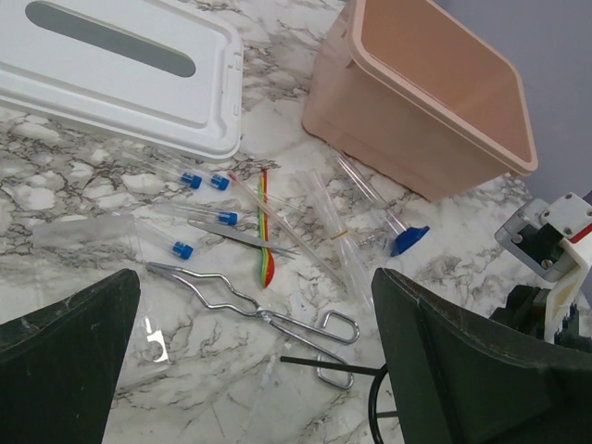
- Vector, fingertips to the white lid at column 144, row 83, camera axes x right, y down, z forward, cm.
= (-13.3, -16.9, 27.1)
